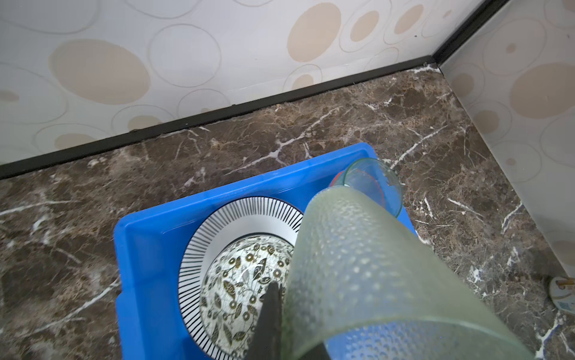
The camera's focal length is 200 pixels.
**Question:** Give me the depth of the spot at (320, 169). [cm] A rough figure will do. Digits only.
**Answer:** 33

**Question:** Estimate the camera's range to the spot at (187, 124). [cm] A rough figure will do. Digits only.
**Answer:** 39

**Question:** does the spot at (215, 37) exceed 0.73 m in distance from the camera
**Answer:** nope

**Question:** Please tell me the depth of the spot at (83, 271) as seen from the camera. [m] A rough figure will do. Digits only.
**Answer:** 0.30

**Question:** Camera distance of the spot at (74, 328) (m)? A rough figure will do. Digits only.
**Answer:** 0.28

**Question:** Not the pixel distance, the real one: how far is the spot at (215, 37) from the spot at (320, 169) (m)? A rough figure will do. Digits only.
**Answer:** 0.24

